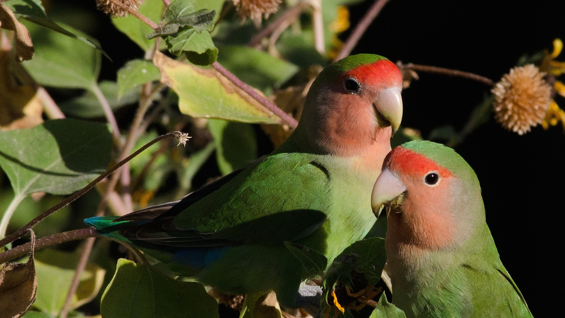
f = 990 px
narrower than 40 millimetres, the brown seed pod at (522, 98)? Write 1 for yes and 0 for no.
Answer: 1
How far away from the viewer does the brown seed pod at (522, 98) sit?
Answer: roughly 374 millimetres
